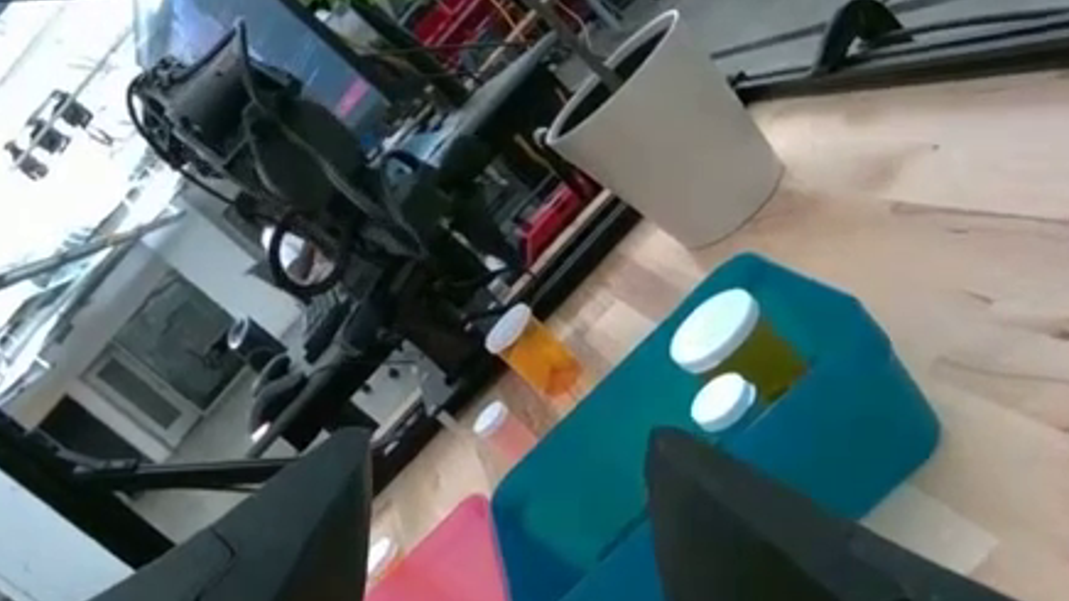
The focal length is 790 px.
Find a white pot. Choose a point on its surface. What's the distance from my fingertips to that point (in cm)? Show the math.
Where the fingertips would meet: at (503, 449), depth: about 10.9 cm
White pot: at (668, 143), depth: about 56.1 cm
Ahead = object depth - fingertip depth = 56.1 - 10.9 = 45.2 cm
Right of the fingertips: about 16.1 cm
Down from the fingertips: about -14.0 cm
Total distance = sqrt(ahead^2 + right^2 + down^2) = sqrt(45.2^2 + 16.1^2 + (-14.0)^2) = 50.0 cm
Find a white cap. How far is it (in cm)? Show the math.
Position in the image: (717, 327)
Edges: (681, 364), (749, 296)
Size in pixels = sqrt((749 - 681)^2 + (364 - 296)^2) = 96 px
Real size: about 4.3 cm
Distance = focal length * real size / size in pixels = 790 * 4.3 / 96 = 35.4 cm
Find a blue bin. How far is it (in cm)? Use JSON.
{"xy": [842, 437], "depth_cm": 30.1}
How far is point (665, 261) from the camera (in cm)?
66.0
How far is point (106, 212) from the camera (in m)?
4.204
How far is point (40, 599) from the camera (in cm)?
386.5
